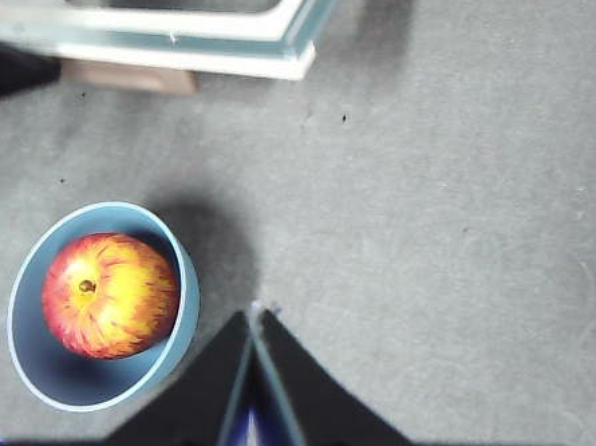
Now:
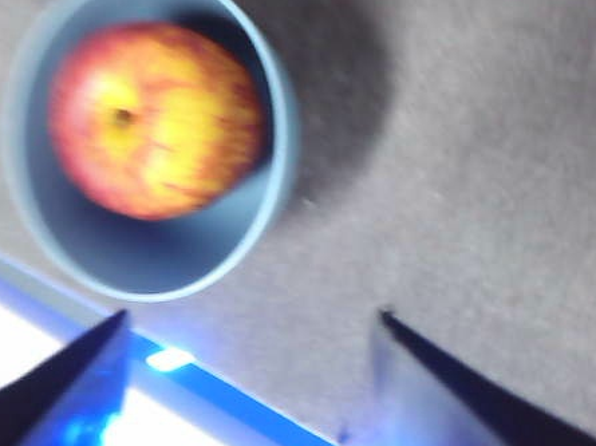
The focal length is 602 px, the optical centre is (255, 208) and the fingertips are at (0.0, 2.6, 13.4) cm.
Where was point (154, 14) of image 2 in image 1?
[111, 229]
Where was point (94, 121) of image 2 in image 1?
[69, 289]
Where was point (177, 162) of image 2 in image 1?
[120, 308]
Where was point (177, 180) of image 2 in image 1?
[120, 320]
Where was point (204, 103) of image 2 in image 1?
[139, 273]
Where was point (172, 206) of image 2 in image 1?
[115, 341]
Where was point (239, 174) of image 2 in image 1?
[159, 323]
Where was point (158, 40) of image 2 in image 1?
[113, 240]
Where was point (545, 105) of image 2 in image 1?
[342, 273]
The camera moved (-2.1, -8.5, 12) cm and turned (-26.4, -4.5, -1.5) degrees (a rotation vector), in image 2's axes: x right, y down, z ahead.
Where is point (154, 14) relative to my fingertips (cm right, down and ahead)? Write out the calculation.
Match in image 1: (111, 229)
Lens distortion: small
With the camera's turn undone = (111, 229) rotated by (26.4, 4.5, 1.5) degrees = (153, -67)
Shift in y = -67 - 14 = -81 px
Pixels from centre = -67 - 208 = -275 px
Depth = (focal length · move down - pixels from centre · move ahead) / shift = (602 · (-8.5) - (-275) · 12) / (-81) = (-5117 - (-3300)) / (-81) = -1817 / (-81) = 22.4 cm
Right of the camera = (x - centre x) · depth / focal length = (154 - 255) · 22.4 / 602 = -3.8 cm
Down from the camera = (y - centre y) · depth / focal length = (14 - 208) · 22.4 / 602 = -7.2 cm
From the fingertips = (right, down, depth) - fingertips = (-3.8, -7.2, 22.4) - (0.0, 2.6, 13.4) = (-3.8, -9.8, 9.0) cm
Between the fingers? no
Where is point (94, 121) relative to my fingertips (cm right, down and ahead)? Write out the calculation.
Match in image 1: (69, 289)
Lens distortion: small
With the camera's turn undone = (69, 289) rotated by (26.4, 4.5, 1.5) degrees = (115, 0)
Shift in y = 0 - 121 = -121 px
Pixels from centre = 0 - 208 = -208 px
Depth = (focal length · move down - pixels from centre · move ahead) / shift = (602 · (-8.5) - (-208) · 12) / (-121) = (-5117 - (-2496)) / (-121) = -2621 / (-121) = 21.7 cm
Right of the camera = (x - centre x) · depth / focal length = (94 - 255) · 21.7 / 602 = -5.8 cm
Down from the camera = (y - centre y) · depth / focal length = (121 - 208) · 21.7 / 602 = -3.1 cm
From the fingertips = (right, down, depth) - fingertips = (-5.8, -3.1, 21.7) - (0.0, 2.6, 13.4) = (-5.8, -5.7, 8.3) cm
Between the fingers? no
